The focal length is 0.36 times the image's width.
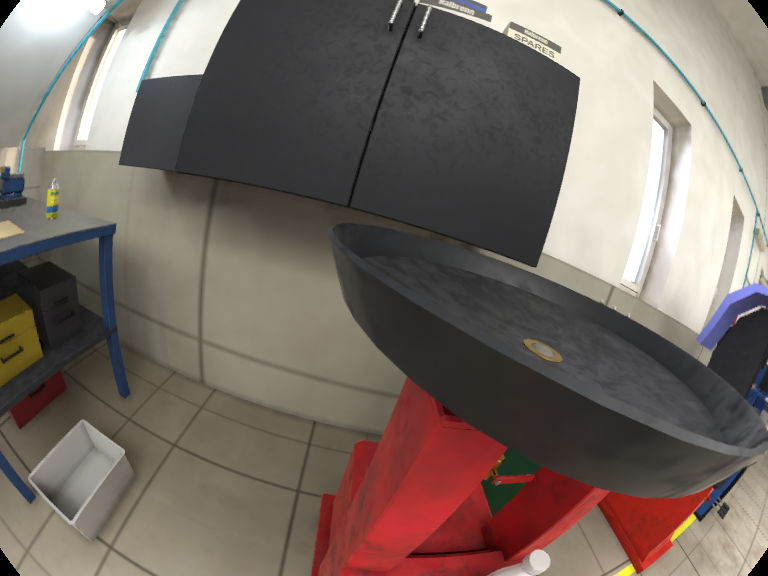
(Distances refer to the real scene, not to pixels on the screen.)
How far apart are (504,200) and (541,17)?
4.094 ft

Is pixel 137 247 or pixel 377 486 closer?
pixel 377 486

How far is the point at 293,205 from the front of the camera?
1043 mm

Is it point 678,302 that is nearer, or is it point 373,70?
point 373,70

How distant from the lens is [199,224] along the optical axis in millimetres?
1042

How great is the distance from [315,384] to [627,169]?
2007mm

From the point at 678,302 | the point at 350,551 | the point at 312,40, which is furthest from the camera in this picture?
the point at 678,302

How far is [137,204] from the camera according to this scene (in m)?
0.988

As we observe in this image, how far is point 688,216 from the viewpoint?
1.069 meters

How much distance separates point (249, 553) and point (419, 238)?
114.5 centimetres

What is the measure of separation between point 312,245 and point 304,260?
0.071 metres

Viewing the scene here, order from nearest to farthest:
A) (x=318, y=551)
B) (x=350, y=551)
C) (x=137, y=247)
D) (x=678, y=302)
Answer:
(x=350, y=551)
(x=318, y=551)
(x=137, y=247)
(x=678, y=302)

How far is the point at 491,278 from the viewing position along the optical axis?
2.065 feet

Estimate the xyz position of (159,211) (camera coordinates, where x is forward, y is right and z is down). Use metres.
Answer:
(1.010, -1.084, -0.370)

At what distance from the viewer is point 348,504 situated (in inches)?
20.03

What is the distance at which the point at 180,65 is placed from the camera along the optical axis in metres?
0.800

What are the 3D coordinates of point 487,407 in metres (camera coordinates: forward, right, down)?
(0.107, 0.045, 0.052)

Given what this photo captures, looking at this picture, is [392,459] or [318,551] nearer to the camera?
[392,459]

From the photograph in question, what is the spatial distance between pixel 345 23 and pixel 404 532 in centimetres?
104.5

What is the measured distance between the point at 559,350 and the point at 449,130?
1.831 feet

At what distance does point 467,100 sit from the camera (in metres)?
0.586

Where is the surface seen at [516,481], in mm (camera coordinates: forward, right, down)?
(343, 215, 315)

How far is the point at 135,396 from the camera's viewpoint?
95.3cm
